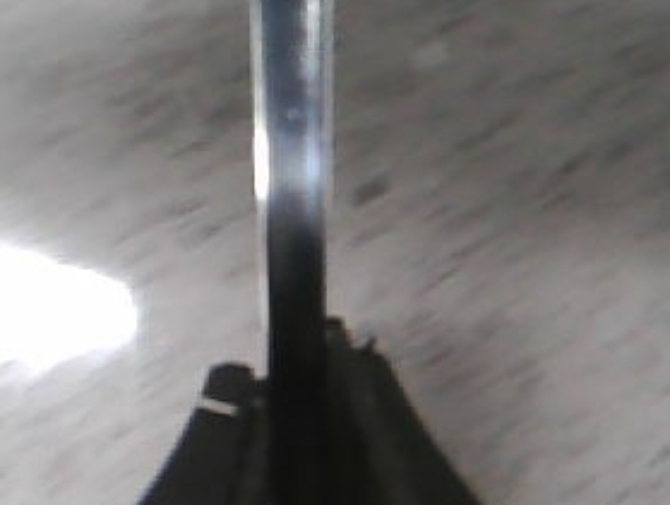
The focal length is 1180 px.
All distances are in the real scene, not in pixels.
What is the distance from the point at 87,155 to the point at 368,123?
4.6 cm

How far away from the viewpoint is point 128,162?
0.628ft

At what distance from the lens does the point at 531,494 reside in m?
0.213

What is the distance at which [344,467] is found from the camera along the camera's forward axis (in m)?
0.096

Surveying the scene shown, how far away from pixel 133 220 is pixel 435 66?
5.6 cm

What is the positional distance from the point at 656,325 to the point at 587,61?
0.156 feet

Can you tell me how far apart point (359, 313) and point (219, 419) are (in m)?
0.102

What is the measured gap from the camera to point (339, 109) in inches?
7.62

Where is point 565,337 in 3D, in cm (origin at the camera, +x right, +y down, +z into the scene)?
(3.9, 1.4, 20.7)

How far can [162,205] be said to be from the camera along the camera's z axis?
0.194m

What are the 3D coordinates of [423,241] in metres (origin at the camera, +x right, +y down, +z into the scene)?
(0.015, -0.002, 0.201)

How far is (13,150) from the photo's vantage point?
189 millimetres

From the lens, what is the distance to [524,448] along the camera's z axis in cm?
21.1

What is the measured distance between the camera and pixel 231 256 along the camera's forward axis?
0.197 metres

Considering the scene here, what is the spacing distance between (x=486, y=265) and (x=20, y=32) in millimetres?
86

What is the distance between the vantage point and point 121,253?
0.195 m

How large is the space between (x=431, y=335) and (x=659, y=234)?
1.67 inches

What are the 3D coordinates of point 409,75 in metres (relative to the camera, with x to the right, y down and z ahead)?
(0.012, -0.029, 0.194)
